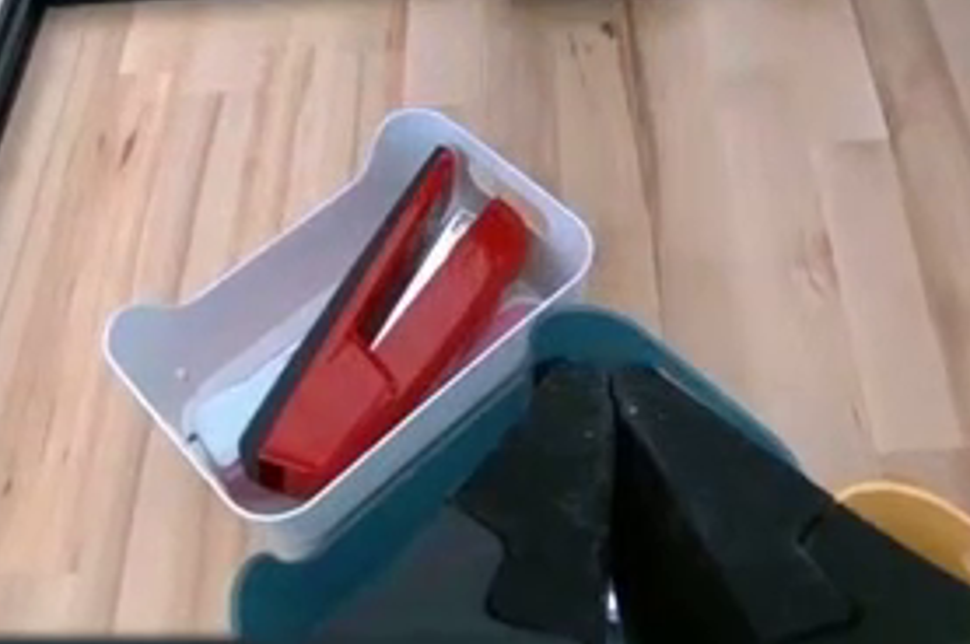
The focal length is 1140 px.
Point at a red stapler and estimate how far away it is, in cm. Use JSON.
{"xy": [414, 302], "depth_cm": 51.4}
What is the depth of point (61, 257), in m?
0.635
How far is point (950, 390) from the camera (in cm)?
54.3
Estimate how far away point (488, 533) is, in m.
0.070
